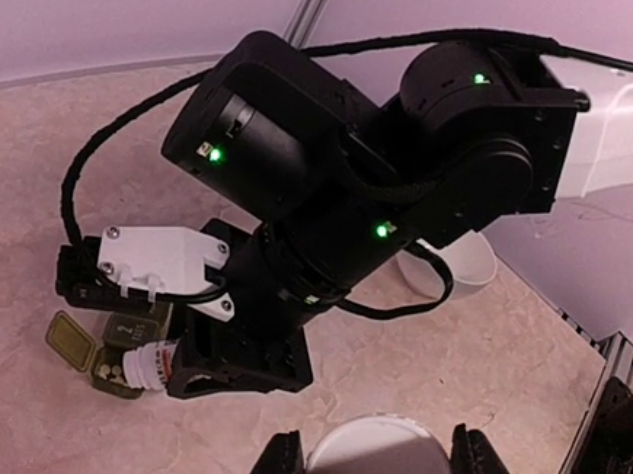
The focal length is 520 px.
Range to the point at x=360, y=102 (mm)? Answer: 219 millimeters.
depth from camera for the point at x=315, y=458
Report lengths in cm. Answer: 9.1 centimeters.
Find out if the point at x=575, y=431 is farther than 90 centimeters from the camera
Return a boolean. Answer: False
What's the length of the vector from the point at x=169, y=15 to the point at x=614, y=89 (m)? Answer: 0.629 meters.
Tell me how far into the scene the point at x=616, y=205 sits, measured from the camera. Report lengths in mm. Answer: 627 millimeters.
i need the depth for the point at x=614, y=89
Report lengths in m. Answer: 0.187 meters.
